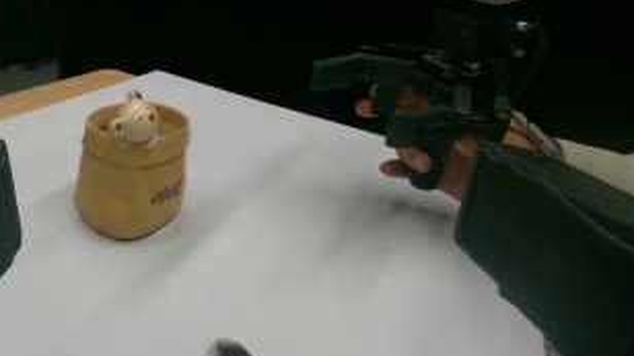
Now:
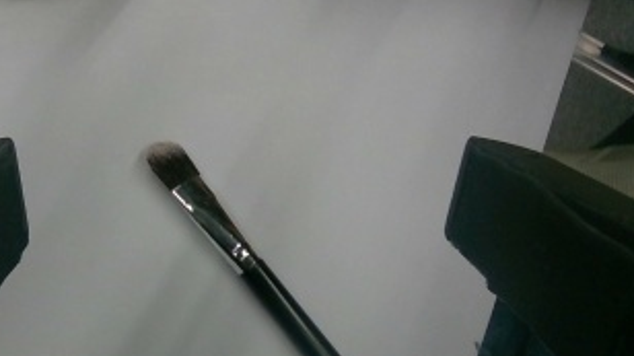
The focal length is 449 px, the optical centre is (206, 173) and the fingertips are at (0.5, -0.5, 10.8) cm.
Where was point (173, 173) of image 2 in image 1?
out of view
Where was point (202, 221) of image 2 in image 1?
out of view
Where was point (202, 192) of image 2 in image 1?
out of view
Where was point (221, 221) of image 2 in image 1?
out of view
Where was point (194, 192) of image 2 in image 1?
out of view
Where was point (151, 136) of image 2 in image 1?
[214, 335]
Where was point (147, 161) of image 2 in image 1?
[215, 347]
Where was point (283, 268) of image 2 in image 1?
out of view
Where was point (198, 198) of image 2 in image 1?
out of view
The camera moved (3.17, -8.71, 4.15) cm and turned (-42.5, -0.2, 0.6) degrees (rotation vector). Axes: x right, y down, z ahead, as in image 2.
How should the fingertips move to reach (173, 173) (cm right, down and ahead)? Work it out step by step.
Match in image 1: out of view, so can't triangulate
Estimated depth ≈ 19.7 cm
Right of the camera = (x - centre x) · depth / focal length = (173 - 206) · 19.7 / 449 = -1.4 cm
Down from the camera = (y - centre y) · depth / focal length = (173 - 173) · 19.7 / 449 = 0.0 cm
From the fingertips = (right, down, depth) - fingertips = (-1.4, 0.0, 19.7) - (0.5, -0.5, 10.8) = (-1.9, 0.5, 8.9) cm
If I closed now, would that point be between the fingertips? no
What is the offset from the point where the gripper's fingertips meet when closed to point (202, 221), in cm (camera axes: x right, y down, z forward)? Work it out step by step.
Match in image 1: out of view, so can't triangulate
Estimated depth ≈ 19.1 cm
Right of the camera = (x - centre x) · depth / focal length = (202 - 206) · 19.1 / 449 = -0.2 cm
Down from the camera = (y - centre y) · depth / focal length = (221 - 173) · 19.1 / 449 = 2.0 cm
From the fingertips = (right, down, depth) - fingertips = (-0.2, 2.0, 19.1) - (0.5, -0.5, 10.8) = (-0.7, 2.5, 8.3) cm
If I closed now, would that point be between the fingertips? no
